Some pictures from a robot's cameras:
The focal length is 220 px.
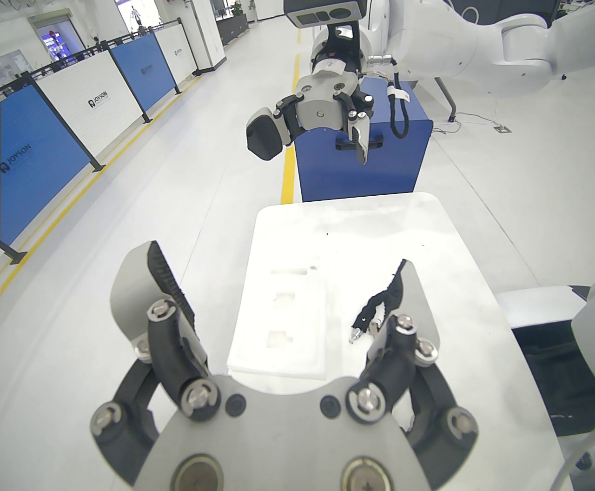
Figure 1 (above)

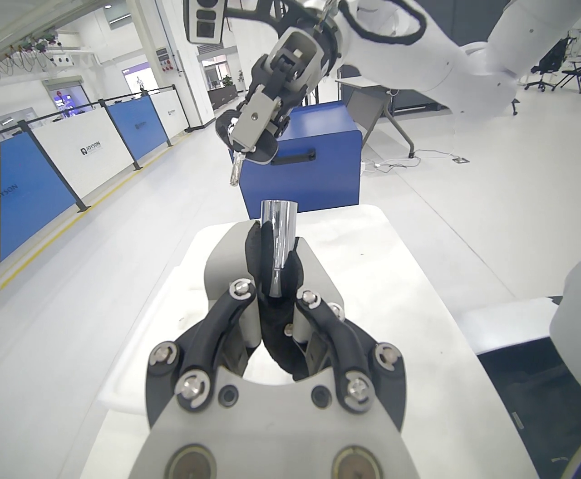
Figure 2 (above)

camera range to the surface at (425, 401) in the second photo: 28.1 centimetres.
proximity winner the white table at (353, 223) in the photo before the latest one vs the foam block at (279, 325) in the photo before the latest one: The foam block.
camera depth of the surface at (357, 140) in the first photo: 22.3 centimetres.
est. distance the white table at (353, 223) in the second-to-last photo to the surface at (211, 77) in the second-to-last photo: 576.4 centimetres.
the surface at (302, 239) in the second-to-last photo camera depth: 68.3 centimetres.
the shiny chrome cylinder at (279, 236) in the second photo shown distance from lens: 11.3 centimetres.
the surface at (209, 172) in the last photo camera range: 302.5 centimetres.
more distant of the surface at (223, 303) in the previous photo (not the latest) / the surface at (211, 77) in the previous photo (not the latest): The surface at (211, 77) in the previous photo (not the latest).
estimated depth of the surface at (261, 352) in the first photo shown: 45.8 centimetres.
